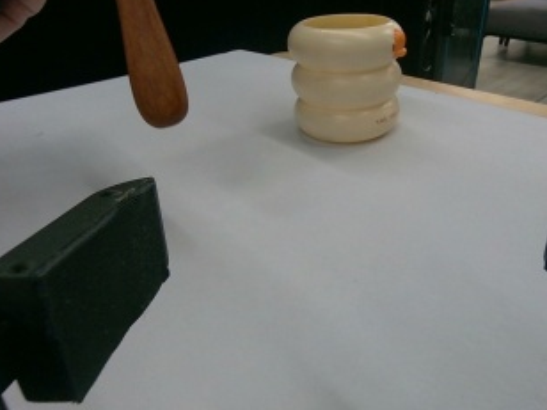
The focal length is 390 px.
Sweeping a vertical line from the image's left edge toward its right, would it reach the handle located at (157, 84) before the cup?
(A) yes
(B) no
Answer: A
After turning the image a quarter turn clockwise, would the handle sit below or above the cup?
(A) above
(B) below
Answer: A
